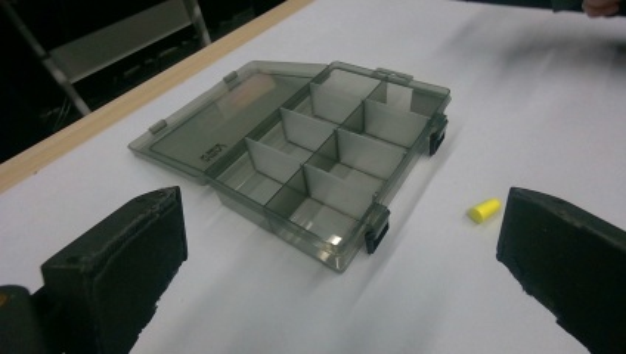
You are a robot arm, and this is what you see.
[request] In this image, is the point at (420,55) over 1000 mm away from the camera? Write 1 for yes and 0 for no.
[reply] 0
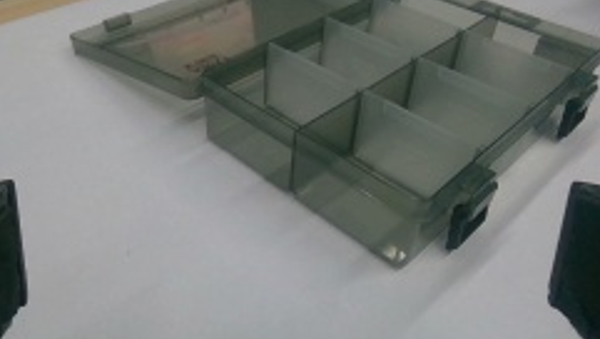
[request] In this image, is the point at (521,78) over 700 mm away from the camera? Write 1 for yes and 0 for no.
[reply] 0
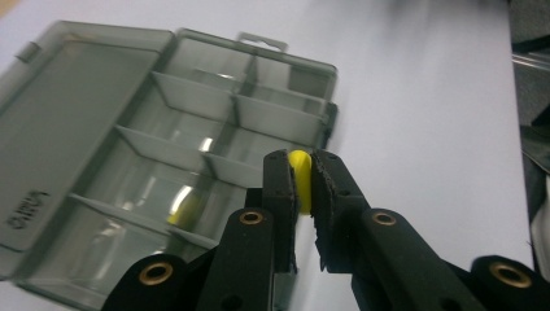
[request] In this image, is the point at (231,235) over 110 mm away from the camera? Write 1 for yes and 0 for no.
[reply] 0
